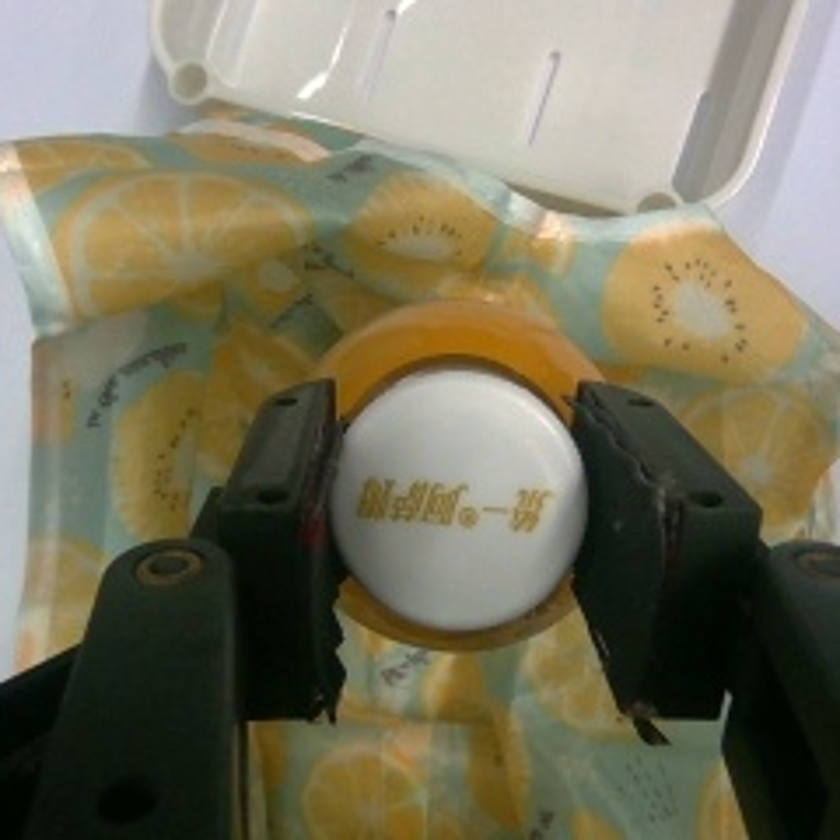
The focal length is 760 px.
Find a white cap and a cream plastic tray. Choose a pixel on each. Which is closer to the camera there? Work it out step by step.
White cap: pixel (460, 481), depth ~ 9.3 cm
Cream plastic tray: pixel (600, 96), depth ~ 27.2 cm
Compare the depths: 9.3 < 27.2
Closer: white cap
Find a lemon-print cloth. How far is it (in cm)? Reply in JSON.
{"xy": [218, 243], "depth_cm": 15.7}
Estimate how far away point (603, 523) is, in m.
0.09
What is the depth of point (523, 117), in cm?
27.6
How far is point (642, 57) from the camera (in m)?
0.27
